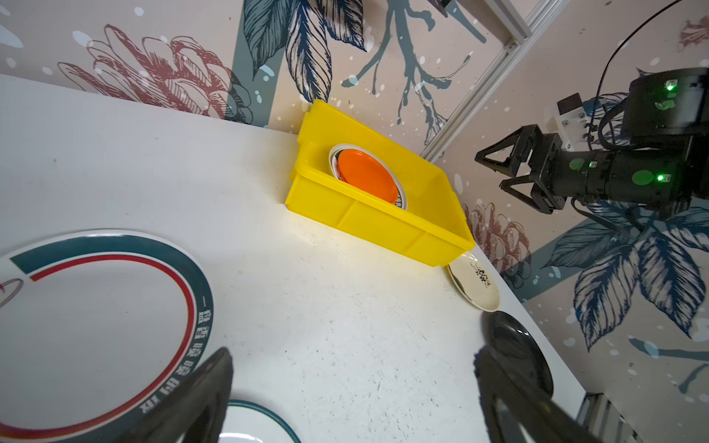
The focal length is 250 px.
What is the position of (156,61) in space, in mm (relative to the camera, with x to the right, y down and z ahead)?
(-316, -232, 399)

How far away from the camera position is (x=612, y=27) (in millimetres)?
535

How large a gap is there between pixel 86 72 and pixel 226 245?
0.331m

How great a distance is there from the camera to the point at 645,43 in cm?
49.8

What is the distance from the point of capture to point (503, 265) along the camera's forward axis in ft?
2.366

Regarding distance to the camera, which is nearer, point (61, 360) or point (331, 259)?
point (61, 360)

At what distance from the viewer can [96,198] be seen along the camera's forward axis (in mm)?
290

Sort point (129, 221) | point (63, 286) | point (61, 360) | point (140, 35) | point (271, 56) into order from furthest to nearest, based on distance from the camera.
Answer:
point (271, 56) > point (140, 35) > point (129, 221) > point (63, 286) > point (61, 360)

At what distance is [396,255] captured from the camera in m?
0.499

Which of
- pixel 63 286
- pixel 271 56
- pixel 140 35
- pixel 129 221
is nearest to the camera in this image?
pixel 63 286

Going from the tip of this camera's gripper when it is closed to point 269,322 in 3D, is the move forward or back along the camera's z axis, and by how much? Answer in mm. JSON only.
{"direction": "forward", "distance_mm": 207}

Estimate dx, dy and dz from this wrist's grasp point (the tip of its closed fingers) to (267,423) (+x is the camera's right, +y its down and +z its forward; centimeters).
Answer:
(-7.8, 12.9, 13.7)

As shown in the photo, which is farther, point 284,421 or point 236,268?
point 236,268

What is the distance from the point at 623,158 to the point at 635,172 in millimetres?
20

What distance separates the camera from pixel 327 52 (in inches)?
20.05

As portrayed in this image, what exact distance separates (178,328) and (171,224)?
12.7 cm

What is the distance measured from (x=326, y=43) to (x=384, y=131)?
0.299 m

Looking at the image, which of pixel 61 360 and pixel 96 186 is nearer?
pixel 61 360

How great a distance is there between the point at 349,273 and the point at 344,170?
0.639ft

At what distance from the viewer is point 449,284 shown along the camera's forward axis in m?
0.529

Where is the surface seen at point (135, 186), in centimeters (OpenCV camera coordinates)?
(-28.1, -3.6, 32.2)

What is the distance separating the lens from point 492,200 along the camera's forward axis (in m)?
0.738

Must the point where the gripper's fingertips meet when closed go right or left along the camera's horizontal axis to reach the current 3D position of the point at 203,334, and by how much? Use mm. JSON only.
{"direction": "left", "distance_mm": 148}

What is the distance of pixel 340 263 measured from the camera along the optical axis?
41.4 cm

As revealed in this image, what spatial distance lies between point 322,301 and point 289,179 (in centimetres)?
22.9

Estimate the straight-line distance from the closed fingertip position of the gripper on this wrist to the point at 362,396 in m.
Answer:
0.259

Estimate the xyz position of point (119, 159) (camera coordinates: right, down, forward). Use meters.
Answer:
(-0.313, -0.071, 0.334)
